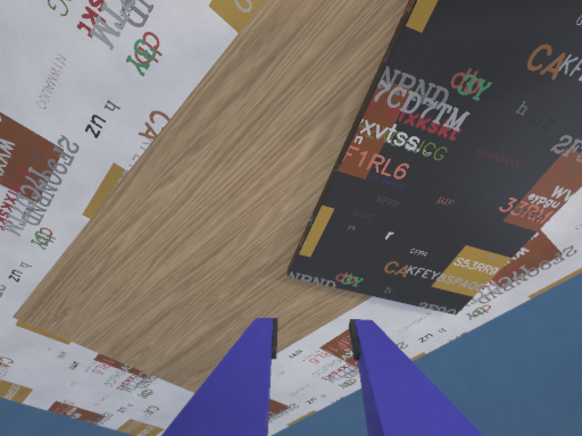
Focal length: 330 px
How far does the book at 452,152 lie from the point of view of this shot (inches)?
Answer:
8.0 inches.
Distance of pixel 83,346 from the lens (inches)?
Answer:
13.1 inches.
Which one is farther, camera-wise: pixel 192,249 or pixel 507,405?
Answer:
Pixel 507,405.
